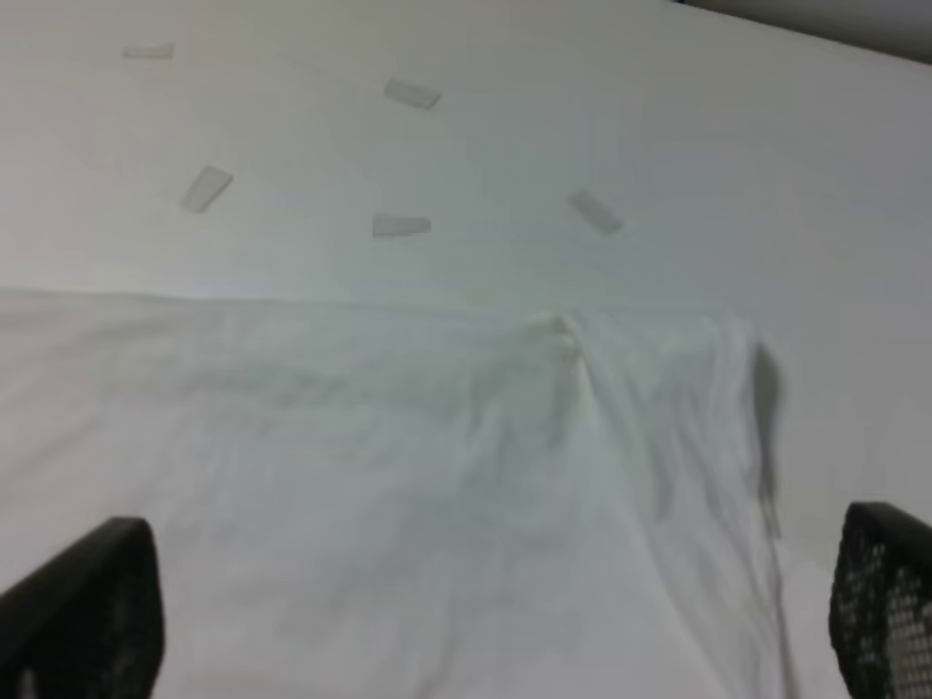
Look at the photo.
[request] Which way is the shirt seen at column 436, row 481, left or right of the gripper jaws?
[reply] Left.
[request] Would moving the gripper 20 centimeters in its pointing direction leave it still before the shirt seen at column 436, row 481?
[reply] Yep.
